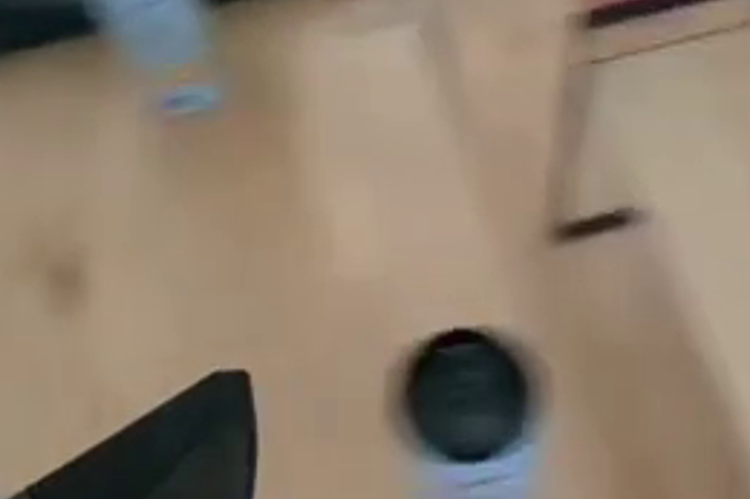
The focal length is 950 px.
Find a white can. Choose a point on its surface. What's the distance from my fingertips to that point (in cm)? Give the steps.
Where the fingertips would meet: pixel (518, 431), depth ≈ 10.9 cm
White can: pixel (465, 385), depth ≈ 35.1 cm
Ahead = object depth − fingertip depth = 35.1 − 10.9 = 24.2 cm
Right of the fingertips ≈ 0.4 cm
Down from the fingertips ≈ 2.4 cm
Straight-line distance = √(ahead² + right² + down²) = √(24.2² + 0.4² + 2.4²) = 24.3 cm
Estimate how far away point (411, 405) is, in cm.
35.0
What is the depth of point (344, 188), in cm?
58.5
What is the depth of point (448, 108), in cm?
61.1
